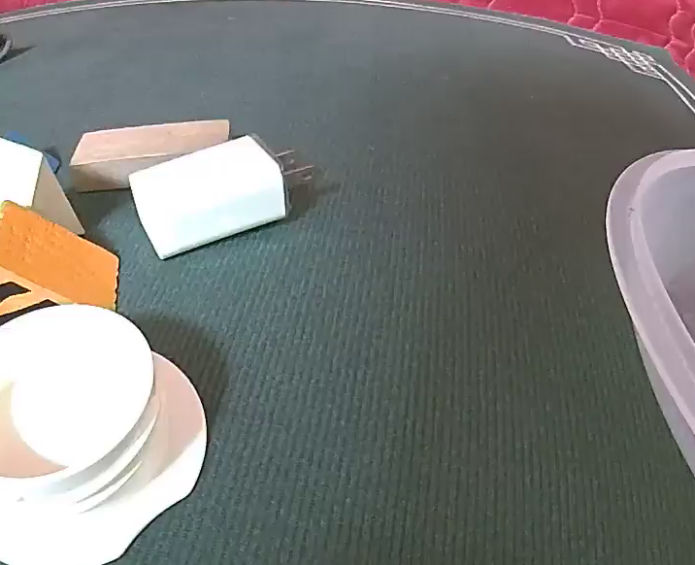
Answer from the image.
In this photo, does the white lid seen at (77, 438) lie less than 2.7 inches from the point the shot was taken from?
no
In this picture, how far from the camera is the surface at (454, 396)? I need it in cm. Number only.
14.8
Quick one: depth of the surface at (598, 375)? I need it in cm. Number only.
15.9
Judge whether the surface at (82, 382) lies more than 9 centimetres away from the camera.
yes
